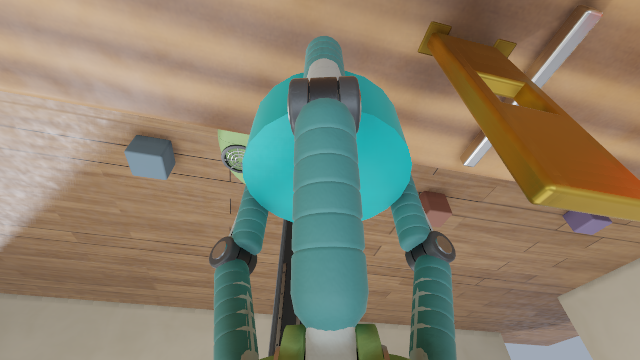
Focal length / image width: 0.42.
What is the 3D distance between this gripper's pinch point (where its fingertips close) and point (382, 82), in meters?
0.141

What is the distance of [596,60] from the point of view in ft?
0.751

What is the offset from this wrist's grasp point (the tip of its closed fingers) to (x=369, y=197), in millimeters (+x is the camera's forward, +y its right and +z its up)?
(-5, 19, -21)

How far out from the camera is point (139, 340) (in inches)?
98.52

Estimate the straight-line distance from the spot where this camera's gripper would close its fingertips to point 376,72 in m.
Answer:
0.137

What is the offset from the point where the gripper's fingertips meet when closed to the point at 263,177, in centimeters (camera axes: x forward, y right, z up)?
(-1.4, -2.7, -1.3)

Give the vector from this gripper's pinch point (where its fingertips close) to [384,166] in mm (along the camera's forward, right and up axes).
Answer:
(-19, 22, -8)

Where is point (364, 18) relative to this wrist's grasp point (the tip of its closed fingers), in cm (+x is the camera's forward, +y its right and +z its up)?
(7.5, 2.9, 10.5)

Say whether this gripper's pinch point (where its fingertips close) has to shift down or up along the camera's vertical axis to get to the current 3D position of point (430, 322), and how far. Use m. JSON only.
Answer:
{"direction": "down", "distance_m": 0.059}

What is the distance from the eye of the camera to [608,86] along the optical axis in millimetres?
245

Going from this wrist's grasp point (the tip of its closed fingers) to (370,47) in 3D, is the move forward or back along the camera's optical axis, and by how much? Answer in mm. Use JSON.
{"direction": "forward", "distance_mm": 90}

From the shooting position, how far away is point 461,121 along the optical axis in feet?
0.891

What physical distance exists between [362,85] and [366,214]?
0.060 meters

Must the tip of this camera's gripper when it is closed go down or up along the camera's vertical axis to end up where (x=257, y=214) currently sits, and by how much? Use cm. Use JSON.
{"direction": "down", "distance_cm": 2.9}

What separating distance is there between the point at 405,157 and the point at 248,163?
0.062 metres

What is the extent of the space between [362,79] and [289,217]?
71 mm

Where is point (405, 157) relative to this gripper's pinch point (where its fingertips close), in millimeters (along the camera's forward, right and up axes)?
(-22, 30, -5)

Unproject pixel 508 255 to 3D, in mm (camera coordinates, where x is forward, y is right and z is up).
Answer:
(2010, 1340, -537)

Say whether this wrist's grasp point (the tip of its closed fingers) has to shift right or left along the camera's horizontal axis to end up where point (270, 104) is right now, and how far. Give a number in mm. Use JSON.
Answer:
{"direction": "left", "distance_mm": 22}

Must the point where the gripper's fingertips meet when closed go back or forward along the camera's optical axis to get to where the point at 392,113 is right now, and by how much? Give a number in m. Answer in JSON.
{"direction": "back", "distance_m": 0.020}
